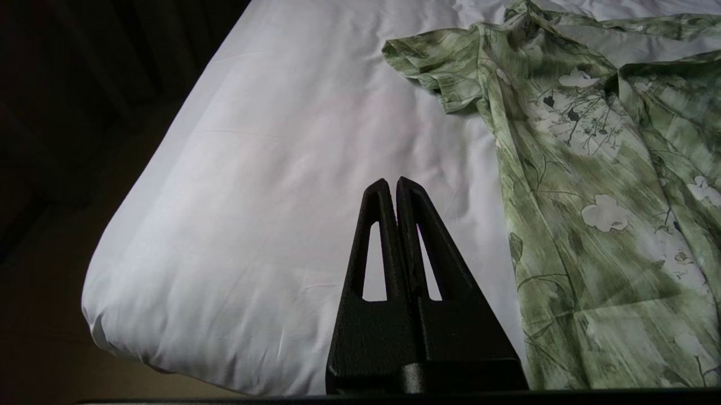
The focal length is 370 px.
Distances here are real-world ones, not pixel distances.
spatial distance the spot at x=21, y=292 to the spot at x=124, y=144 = 22.5 in
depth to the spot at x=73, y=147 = 41.3 in
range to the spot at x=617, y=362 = 11.2 in
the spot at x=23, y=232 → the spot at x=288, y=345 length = 45.2 in
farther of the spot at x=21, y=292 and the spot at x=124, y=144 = the spot at x=124, y=144
